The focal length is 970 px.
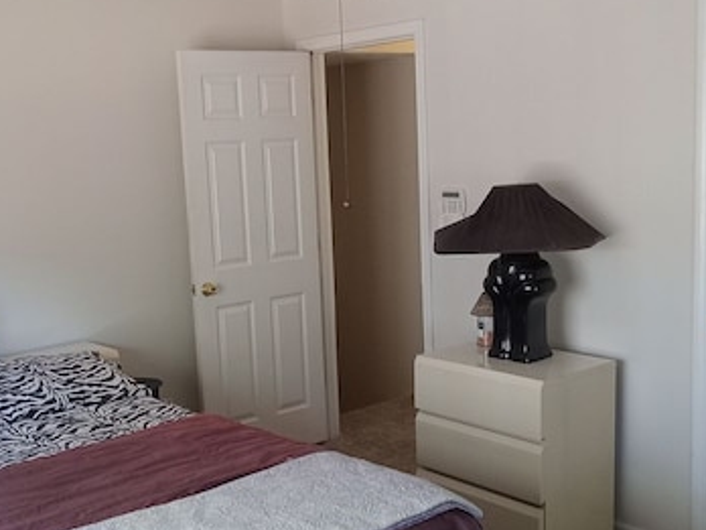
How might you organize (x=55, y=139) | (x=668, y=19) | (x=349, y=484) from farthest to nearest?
(x=55, y=139), (x=668, y=19), (x=349, y=484)

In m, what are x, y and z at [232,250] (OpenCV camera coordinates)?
(-0.54, -0.06, 4.34)

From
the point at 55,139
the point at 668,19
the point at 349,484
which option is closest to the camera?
the point at 349,484

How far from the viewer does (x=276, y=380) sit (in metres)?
4.55

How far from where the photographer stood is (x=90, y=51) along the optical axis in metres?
4.01

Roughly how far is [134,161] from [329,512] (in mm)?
2317

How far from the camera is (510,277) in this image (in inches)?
135

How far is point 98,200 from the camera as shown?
409 cm

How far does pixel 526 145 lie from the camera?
12.2ft

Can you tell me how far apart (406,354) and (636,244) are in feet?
8.00

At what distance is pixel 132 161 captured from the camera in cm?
419

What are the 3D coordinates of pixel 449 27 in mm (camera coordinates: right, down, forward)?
(381, -946, 3918)

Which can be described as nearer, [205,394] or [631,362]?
[631,362]

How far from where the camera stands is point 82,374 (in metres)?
3.49

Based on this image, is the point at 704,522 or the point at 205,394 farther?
the point at 205,394

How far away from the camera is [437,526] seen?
2386 millimetres

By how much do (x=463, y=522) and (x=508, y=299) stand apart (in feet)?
3.85

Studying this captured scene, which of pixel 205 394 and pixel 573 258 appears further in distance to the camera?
pixel 205 394

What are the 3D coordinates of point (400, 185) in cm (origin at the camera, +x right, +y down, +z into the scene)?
(27, -45, 555)

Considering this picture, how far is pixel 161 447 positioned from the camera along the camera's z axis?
2.87 m

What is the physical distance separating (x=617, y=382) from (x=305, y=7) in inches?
88.6

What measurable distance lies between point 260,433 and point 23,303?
1.45m

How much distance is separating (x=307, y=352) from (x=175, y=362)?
2.12 ft
